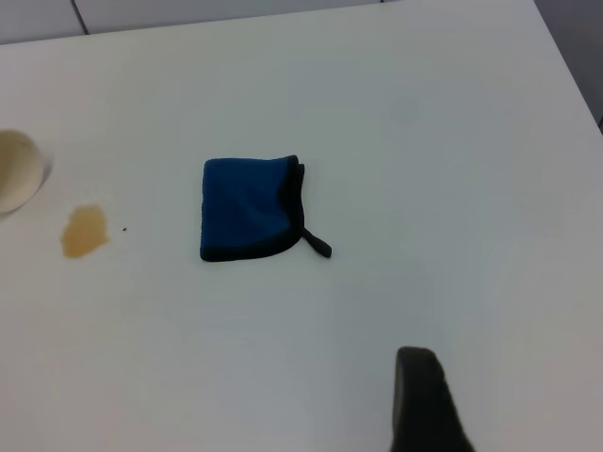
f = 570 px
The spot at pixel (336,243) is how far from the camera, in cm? 57.3
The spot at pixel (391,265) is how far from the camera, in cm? 55.4
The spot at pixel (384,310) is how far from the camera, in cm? 52.7
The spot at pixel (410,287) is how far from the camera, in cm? 53.9
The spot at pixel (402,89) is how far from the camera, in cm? 69.1
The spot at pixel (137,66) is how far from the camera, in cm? 75.5
